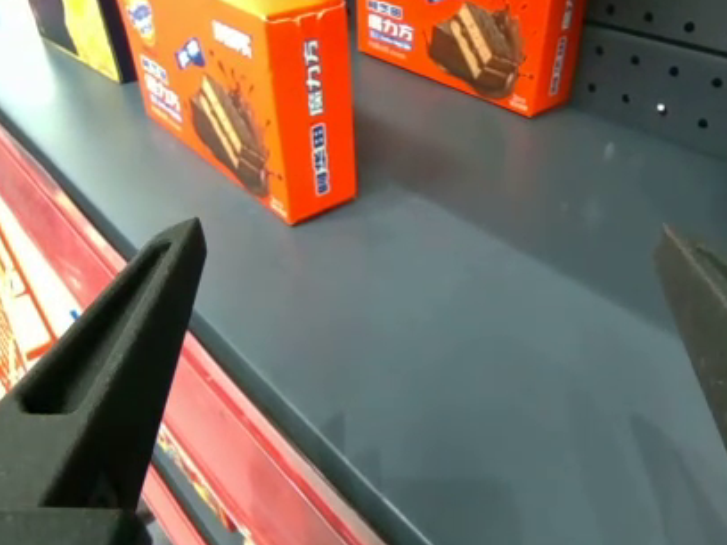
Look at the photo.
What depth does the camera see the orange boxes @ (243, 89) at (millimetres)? 255 millimetres.
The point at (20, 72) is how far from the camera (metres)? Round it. 0.44 metres.
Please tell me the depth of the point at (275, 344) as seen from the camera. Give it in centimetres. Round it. 23 centimetres.
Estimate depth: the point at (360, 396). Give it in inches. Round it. 8 inches.
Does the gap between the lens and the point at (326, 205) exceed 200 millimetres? Yes.
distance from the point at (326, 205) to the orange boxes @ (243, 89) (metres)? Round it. 0.07 metres.
